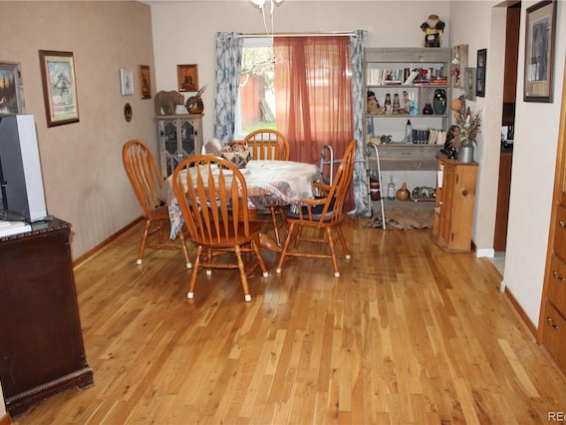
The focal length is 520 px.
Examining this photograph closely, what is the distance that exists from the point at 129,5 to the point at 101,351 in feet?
12.6

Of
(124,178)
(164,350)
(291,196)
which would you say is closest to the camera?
(164,350)

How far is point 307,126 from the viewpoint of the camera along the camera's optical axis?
19.7ft

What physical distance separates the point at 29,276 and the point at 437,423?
193cm

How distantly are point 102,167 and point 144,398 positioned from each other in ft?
9.53

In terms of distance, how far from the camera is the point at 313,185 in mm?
4320

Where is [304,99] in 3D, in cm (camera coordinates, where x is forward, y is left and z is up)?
(595, -24, 129)

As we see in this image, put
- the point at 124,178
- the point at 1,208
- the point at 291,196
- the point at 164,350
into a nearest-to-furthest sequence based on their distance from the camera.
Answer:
the point at 1,208, the point at 164,350, the point at 291,196, the point at 124,178

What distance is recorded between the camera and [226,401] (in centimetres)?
250

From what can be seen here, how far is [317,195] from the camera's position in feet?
16.1

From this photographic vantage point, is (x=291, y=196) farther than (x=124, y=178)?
No

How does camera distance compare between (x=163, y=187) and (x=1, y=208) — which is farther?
(x=163, y=187)

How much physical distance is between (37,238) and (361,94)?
4227 mm

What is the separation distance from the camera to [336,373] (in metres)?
2.71

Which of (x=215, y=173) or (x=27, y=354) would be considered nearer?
(x=27, y=354)

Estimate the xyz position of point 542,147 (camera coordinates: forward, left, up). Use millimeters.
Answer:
(2942, -1477, 371)

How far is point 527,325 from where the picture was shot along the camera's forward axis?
3.10 m

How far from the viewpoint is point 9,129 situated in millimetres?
2307

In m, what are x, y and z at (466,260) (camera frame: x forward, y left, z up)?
(4.33, -1.53, -0.40)

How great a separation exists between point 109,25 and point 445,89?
138 inches

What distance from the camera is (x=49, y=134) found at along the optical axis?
4.01 metres

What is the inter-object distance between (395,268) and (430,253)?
0.52 metres

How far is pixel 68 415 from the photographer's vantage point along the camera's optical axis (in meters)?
2.42
